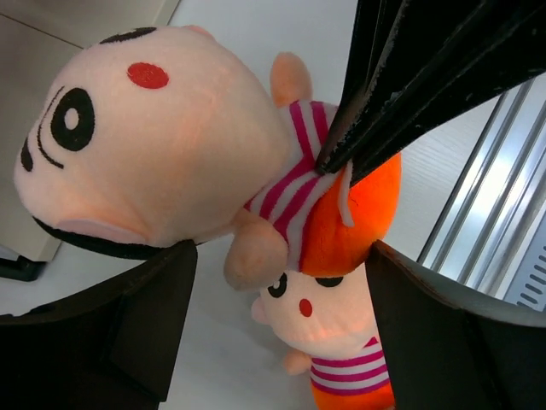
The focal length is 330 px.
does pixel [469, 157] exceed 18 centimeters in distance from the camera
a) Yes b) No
a
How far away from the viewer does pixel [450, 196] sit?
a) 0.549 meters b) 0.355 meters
b
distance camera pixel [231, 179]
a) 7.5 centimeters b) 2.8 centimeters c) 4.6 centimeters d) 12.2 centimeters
d
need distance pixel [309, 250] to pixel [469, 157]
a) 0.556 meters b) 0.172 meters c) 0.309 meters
c
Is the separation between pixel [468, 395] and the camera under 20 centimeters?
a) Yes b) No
a
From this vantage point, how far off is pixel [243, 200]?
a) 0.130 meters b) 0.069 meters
a
